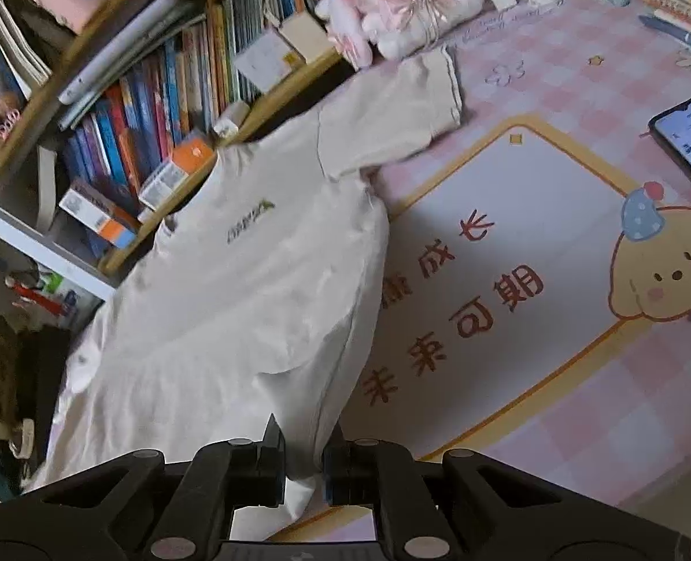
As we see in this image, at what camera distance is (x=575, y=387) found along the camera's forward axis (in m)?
0.196

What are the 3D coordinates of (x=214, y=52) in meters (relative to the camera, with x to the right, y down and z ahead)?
(-0.191, -0.358, 0.582)

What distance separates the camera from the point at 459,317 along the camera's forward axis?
26.2 centimetres

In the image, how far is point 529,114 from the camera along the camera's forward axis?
31.9cm

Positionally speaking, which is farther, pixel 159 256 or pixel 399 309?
pixel 159 256

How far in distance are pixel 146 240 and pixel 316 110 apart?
0.384 m

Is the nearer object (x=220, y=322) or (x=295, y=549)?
(x=295, y=549)

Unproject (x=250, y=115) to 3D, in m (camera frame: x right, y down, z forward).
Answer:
(-0.141, -0.257, 0.623)

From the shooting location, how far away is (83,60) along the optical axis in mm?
479

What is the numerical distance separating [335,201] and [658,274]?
28.5cm

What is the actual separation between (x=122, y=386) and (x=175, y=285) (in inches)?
5.92

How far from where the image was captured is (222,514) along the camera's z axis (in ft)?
0.208

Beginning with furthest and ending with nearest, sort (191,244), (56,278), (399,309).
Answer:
1. (56,278)
2. (191,244)
3. (399,309)

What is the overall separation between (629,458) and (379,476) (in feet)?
0.521

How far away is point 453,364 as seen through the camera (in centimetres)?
24.7

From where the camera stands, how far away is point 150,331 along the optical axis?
20.43 inches

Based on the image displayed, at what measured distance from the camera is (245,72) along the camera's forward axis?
59.3cm

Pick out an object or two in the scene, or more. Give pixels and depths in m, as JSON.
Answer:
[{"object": "cream T-shirt", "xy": [243, 281], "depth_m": 0.436}, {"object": "yellow-bordered mat", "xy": [544, 258], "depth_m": 0.247}, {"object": "bookshelf", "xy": [151, 107], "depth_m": 0.605}]
